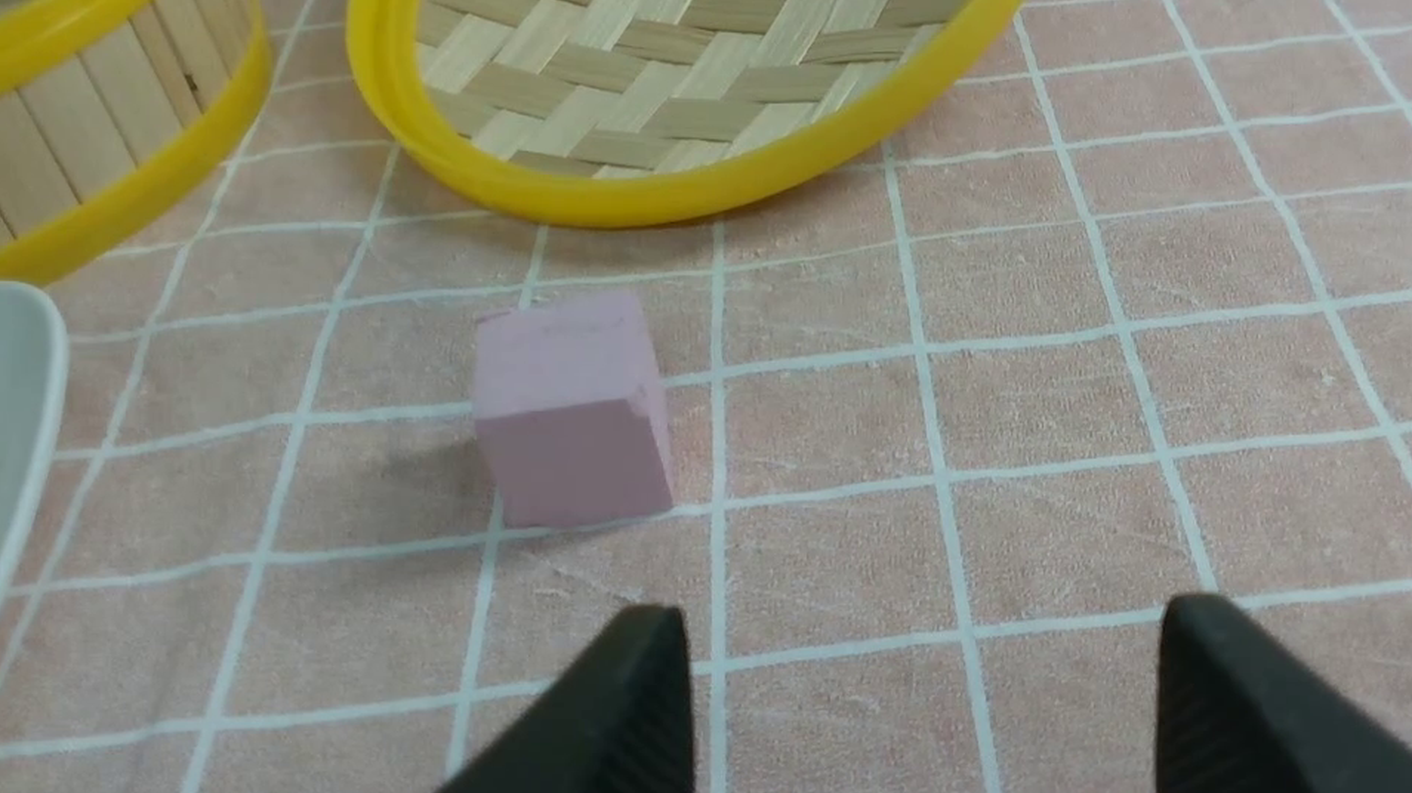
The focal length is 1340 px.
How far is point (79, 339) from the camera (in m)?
0.348
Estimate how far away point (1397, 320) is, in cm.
31.6
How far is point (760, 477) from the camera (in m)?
0.295
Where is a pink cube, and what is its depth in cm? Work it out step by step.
Pixel: (570, 389)
Opposite edges: (552, 305), (589, 524)
Size in the image = sqrt((589 - 552)**2 + (524 - 305)**2) = 222 px
Physical size ~ 4.8 cm
Depth = focal length * physical size / size in the image = 1340 * 4.8 / 222 = 29.0 cm
